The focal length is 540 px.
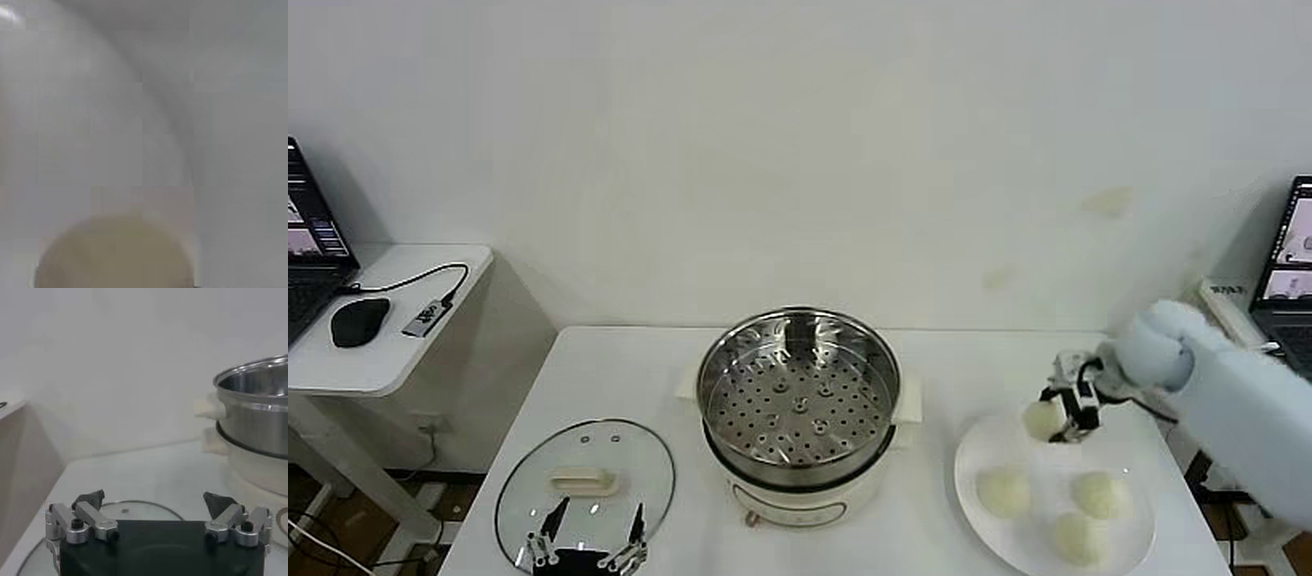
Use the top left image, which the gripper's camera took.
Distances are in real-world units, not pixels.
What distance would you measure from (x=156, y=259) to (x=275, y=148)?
0.145 meters

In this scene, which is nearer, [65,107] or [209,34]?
[65,107]

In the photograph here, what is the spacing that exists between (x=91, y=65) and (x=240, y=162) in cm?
10.9

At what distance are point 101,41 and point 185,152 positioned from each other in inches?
3.02

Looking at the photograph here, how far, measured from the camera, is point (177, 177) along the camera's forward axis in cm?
29.1

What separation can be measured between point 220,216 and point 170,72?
3.46 inches

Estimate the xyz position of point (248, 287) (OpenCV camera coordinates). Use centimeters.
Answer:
(6.2, 8.5, 32.1)

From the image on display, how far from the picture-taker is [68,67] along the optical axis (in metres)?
0.276

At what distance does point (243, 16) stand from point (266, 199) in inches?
4.32

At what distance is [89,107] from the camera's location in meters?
0.281

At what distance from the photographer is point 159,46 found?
30.9 cm

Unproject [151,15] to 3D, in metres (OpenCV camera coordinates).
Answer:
(0.003, -0.072, 0.308)

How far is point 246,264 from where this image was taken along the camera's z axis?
12.65 inches

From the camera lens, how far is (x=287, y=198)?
13.23 inches

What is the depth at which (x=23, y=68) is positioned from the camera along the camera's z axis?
272 millimetres

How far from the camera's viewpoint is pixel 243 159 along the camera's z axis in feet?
1.068

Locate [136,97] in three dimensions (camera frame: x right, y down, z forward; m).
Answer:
(-0.004, -0.024, 0.283)

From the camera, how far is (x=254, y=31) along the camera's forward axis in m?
0.331
